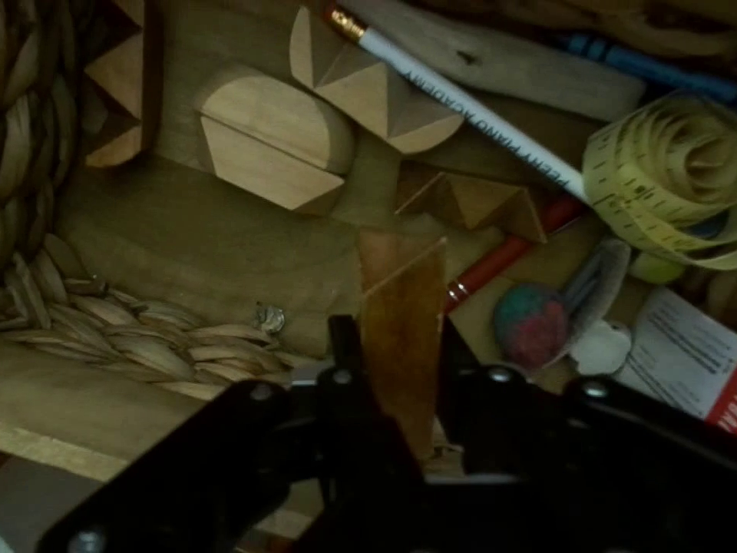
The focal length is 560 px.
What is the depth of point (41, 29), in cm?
20.1
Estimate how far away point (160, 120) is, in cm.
24.7
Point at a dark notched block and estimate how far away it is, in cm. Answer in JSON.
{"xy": [477, 201], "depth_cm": 22.7}
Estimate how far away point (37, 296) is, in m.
0.237
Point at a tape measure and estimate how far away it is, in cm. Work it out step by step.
Position in the image: (669, 183)
Edges: (672, 260), (688, 95)
Span in the image = √((688 - 672)² + (260 - 95)²) = 166 px
Physical span ≈ 5.6 cm
Depth = focal length · physical span / span in the image = 560 · 5.6 / 166 = 18.9 cm
